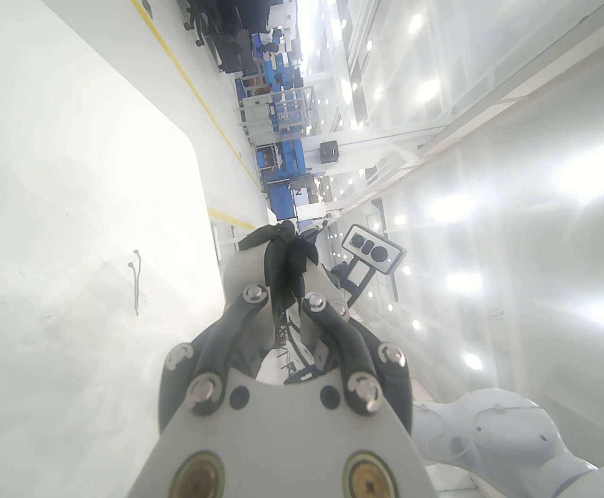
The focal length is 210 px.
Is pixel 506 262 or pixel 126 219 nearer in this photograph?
pixel 126 219

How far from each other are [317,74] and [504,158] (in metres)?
4.825

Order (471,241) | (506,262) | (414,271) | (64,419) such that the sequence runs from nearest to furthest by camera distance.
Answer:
(64,419) → (506,262) → (471,241) → (414,271)

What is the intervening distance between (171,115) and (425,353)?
20.204ft

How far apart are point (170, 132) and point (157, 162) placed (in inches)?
5.18

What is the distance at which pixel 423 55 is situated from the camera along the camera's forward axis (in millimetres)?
3841

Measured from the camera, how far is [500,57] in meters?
2.833

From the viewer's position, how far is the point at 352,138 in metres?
5.343

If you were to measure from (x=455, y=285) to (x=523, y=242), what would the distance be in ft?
4.315

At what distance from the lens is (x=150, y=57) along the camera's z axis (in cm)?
166.2

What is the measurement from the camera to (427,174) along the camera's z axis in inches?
173.79

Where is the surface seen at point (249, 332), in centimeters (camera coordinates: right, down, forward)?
(-1.6, 3.4, 8.4)

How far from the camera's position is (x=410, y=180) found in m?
4.848

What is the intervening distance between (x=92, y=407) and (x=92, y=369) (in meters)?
0.040

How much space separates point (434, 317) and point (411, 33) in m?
5.583

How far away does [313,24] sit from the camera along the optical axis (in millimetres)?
5041

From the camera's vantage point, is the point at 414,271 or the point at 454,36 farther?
the point at 414,271

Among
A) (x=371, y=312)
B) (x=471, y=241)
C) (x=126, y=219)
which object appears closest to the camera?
(x=126, y=219)

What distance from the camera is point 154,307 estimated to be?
356 millimetres

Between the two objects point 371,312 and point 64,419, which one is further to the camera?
point 371,312

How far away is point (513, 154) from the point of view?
2957mm

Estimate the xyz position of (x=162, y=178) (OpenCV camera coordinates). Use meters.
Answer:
(-0.271, -0.146, 0.444)

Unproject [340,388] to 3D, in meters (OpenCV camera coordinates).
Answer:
(0.015, 0.042, 0.063)
